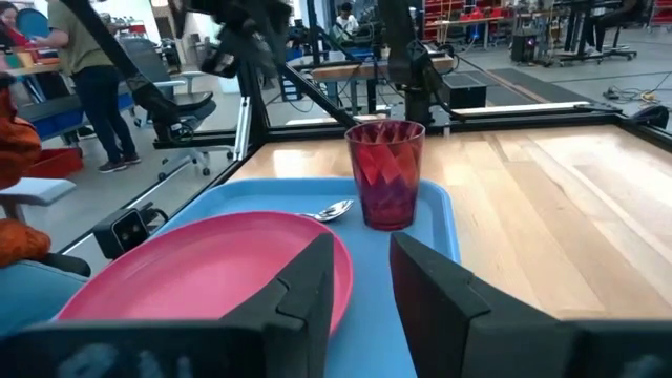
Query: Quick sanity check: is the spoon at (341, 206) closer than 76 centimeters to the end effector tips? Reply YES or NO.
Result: YES.
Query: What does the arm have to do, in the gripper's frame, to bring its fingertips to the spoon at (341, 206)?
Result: 0.3 centimeters left; 12.2 centimeters down; 31.4 centimeters forward.
